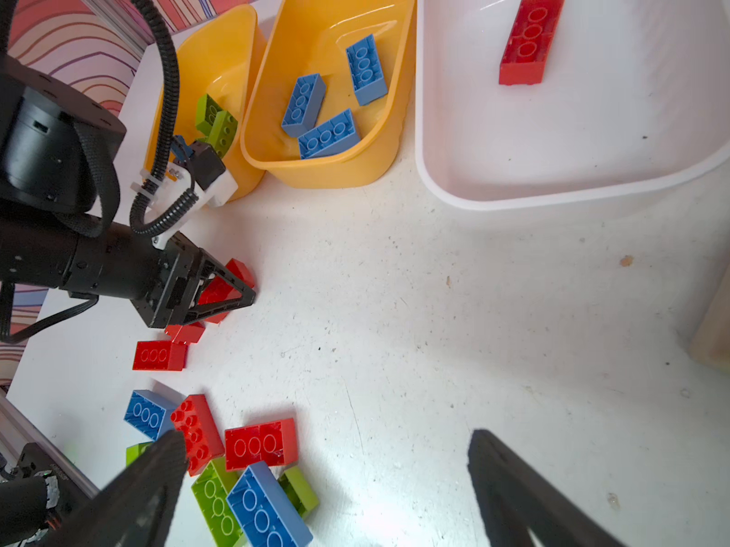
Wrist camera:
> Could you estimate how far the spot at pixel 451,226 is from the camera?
Looks like 273 mm.
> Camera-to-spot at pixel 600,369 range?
That's 216 mm.
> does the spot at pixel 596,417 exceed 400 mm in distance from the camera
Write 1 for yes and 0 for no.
0
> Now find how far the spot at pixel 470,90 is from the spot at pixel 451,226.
It comes to 125 mm.
